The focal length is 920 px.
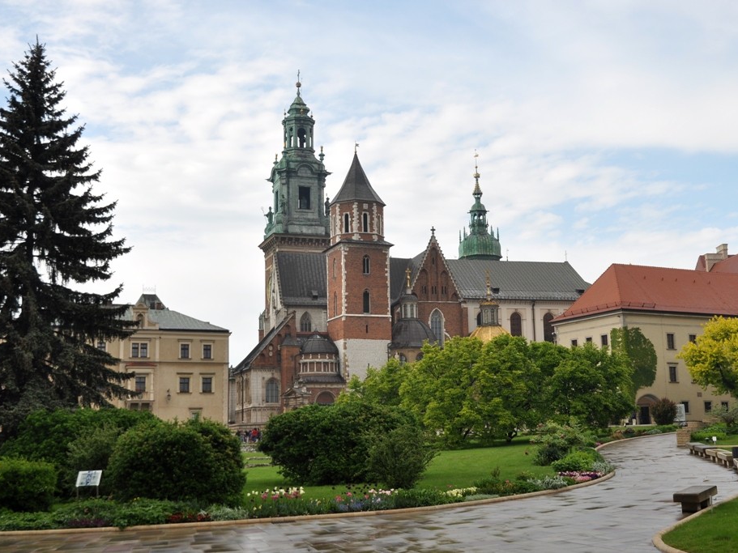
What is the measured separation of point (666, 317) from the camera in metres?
74.9

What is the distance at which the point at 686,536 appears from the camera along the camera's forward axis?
16.4 metres

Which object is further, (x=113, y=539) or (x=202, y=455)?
(x=202, y=455)

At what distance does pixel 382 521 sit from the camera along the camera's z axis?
69.8 feet

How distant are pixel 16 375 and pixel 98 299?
14.3 feet

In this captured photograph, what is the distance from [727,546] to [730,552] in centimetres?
47

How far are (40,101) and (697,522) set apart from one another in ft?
87.3

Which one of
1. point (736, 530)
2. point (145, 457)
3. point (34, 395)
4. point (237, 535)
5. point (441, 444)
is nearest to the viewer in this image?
point (736, 530)

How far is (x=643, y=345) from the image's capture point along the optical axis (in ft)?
240

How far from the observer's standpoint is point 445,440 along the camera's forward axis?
50.1 metres

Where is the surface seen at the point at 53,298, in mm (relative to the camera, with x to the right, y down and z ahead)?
(-11105, 771, 32283)

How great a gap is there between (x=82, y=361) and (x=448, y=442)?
2369 cm

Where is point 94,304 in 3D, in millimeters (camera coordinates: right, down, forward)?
(-9901, 1023, 33054)

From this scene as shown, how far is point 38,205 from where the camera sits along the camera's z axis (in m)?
32.6

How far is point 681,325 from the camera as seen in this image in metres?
75.3

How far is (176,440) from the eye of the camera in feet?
78.7

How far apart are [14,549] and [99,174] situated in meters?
18.5

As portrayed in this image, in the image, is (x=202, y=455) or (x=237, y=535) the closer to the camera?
(x=237, y=535)

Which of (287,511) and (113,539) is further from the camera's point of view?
(287,511)

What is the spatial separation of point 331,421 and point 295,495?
6658 mm

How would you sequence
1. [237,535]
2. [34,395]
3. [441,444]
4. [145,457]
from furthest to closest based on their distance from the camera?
[441,444]
[34,395]
[145,457]
[237,535]

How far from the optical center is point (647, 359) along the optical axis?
72.8 m

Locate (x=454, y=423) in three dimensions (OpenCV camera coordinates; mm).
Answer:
(4614, 7927, 49618)
